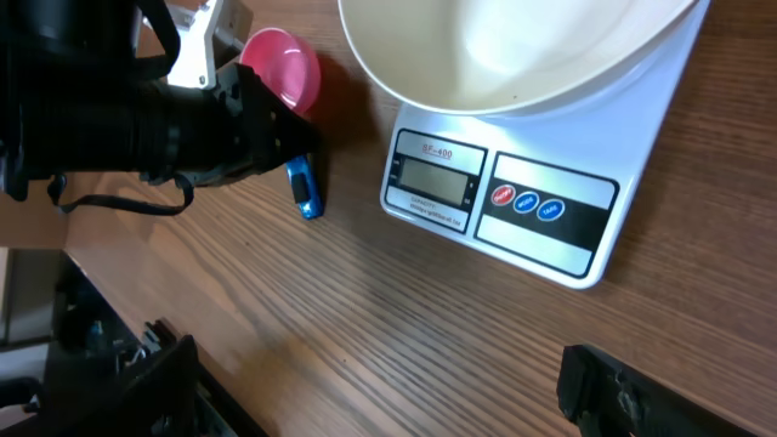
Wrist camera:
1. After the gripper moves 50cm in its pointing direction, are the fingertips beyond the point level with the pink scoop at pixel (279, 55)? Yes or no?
yes
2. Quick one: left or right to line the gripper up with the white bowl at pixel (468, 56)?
right
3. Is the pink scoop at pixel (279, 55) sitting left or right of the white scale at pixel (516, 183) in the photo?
left
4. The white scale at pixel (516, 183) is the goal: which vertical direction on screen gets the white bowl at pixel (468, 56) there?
down
